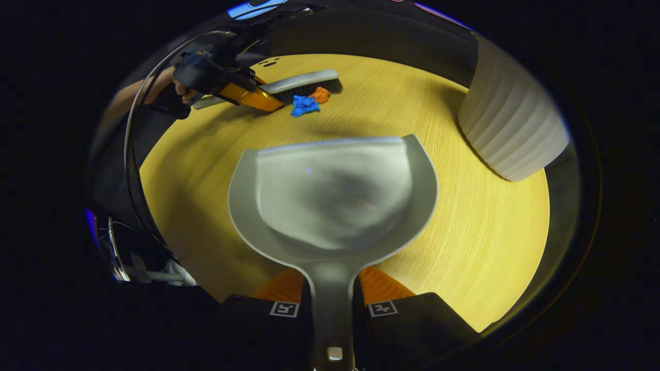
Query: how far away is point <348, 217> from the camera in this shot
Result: ~15.7 cm
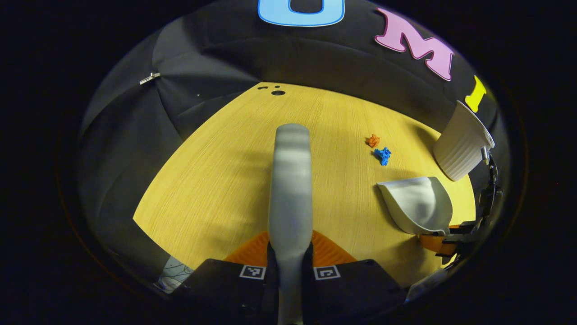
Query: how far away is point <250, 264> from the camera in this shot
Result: ~7.5 cm
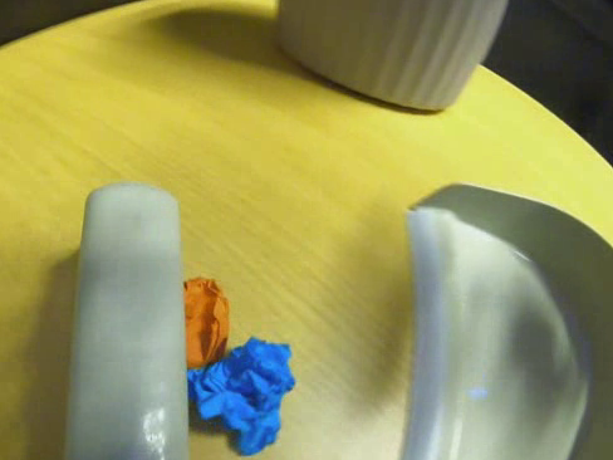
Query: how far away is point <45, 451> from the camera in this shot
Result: ~10.7 cm
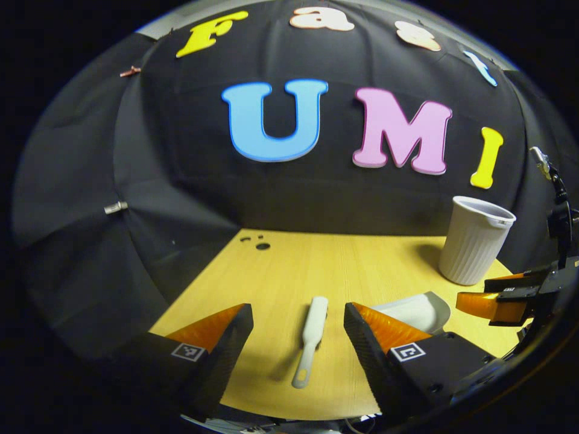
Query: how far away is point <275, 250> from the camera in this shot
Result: ~67.5 cm
